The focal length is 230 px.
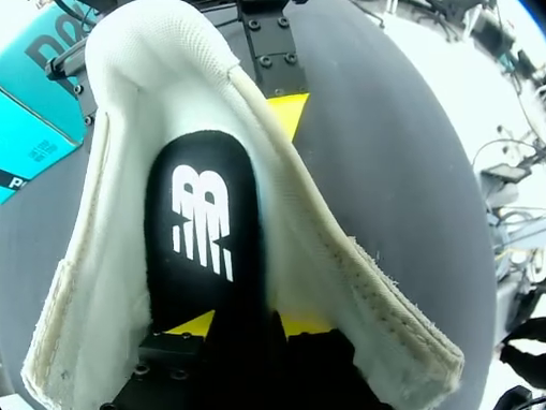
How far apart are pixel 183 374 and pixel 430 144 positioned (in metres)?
0.22

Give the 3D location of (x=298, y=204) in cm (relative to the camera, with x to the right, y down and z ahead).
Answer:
(1.0, 0.0, 8.7)

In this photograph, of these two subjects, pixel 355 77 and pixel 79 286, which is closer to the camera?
pixel 79 286

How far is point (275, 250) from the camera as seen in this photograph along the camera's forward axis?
4.26 inches

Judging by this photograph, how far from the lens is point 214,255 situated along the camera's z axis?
4.35 inches

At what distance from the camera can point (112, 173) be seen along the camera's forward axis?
0.07 meters

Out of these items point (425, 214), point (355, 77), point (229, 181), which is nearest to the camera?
point (229, 181)

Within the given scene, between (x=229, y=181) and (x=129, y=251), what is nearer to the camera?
(x=129, y=251)

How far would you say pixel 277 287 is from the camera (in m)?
0.11

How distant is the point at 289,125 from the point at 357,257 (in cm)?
6.8

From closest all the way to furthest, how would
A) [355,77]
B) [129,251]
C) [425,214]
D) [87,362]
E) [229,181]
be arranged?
[87,362], [129,251], [229,181], [425,214], [355,77]

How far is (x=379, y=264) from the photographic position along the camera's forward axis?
0.13 m

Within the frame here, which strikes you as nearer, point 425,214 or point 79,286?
point 79,286

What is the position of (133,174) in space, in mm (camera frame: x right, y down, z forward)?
(-63, -16, 90)

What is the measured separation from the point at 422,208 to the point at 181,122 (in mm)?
163

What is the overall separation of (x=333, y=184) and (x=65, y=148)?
10.53 inches

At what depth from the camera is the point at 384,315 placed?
64 millimetres

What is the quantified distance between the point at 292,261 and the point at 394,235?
0.259 feet

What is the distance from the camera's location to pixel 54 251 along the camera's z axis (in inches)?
5.57

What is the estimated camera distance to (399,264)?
0.13 m

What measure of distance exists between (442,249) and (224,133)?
164 mm

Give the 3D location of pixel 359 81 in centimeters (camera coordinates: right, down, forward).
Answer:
(8.2, -11.6, 17.7)

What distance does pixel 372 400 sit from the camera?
44 mm
